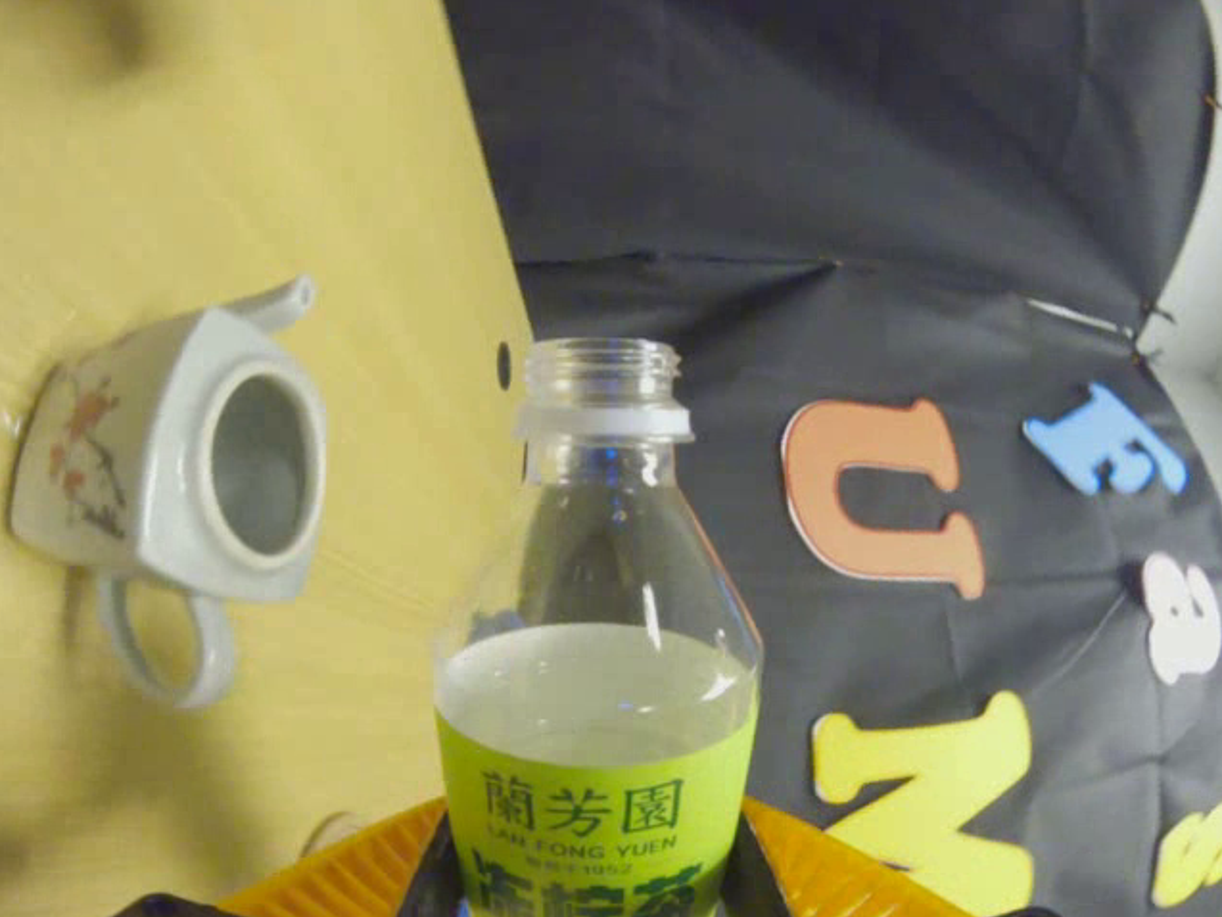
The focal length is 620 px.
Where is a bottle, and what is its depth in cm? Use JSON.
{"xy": [597, 651], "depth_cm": 9.4}
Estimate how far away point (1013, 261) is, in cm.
94.5
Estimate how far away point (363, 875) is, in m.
0.094
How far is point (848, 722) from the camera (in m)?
0.650
